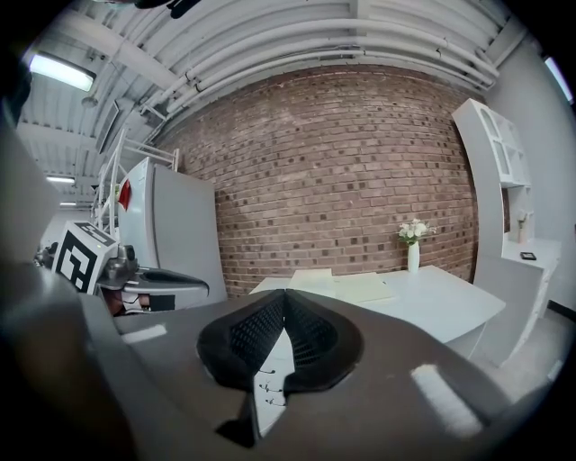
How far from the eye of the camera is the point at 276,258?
96.2 cm

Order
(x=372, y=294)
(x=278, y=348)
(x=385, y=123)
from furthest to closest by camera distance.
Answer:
(x=385, y=123) → (x=372, y=294) → (x=278, y=348)

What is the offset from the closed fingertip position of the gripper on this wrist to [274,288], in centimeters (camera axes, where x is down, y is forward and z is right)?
(33.5, 70.0, -7.8)

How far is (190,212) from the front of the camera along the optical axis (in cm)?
74.6

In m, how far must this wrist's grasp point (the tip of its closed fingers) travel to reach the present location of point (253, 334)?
0.045

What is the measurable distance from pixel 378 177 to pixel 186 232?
1261 millimetres

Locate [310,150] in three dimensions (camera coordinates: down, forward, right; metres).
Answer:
(-0.526, 0.863, 0.162)

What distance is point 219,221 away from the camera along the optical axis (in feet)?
3.495

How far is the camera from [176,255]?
62.4 centimetres

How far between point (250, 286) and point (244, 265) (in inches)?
7.35

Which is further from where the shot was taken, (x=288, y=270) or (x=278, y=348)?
(x=288, y=270)

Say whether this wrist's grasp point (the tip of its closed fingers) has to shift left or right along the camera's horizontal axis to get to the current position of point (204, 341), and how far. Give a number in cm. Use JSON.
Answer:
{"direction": "left", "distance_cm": 2.7}

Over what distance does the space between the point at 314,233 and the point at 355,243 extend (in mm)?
276

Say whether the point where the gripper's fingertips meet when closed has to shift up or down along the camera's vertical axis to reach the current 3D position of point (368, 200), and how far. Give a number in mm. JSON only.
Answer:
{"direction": "up", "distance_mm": 224}

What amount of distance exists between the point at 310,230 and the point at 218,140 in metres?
1.140

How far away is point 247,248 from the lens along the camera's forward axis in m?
1.015

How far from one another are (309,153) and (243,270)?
100.9cm

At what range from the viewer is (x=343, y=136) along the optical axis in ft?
2.640

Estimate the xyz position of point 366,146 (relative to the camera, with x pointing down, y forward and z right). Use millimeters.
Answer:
(-550, 773, 541)

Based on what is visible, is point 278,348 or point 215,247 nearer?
point 278,348

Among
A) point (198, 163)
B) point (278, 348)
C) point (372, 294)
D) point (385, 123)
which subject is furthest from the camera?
point (198, 163)

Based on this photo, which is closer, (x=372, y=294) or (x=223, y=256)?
(x=372, y=294)

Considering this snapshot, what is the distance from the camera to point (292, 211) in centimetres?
91.7

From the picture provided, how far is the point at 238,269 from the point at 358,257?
913mm

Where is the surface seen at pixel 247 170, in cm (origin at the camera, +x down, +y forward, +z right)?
(-43.1, 97.9, -30.4)

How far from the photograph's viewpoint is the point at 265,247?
0.976 metres

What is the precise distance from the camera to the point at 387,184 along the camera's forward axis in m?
0.758
